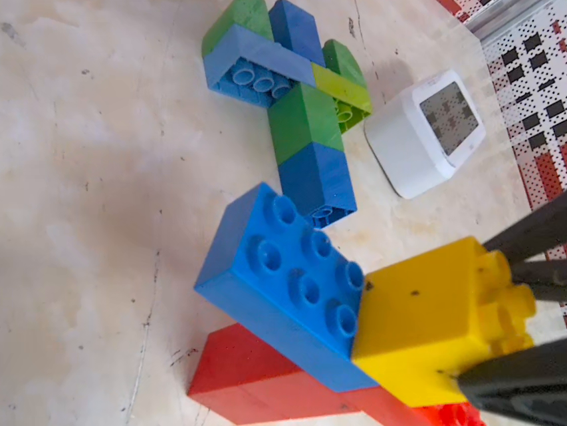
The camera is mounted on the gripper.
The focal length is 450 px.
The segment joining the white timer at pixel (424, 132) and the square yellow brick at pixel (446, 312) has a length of 269mm.
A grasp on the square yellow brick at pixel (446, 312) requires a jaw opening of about 48mm.
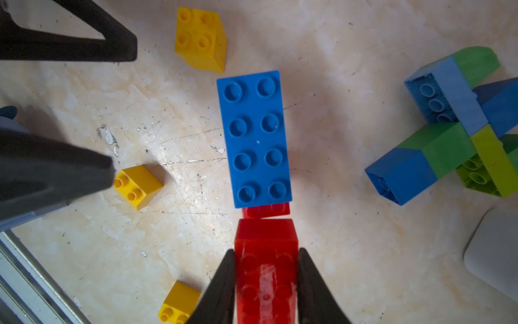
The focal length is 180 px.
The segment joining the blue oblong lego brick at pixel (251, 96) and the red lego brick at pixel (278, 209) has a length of 60mm.
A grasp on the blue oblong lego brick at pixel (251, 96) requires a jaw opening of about 30mm.
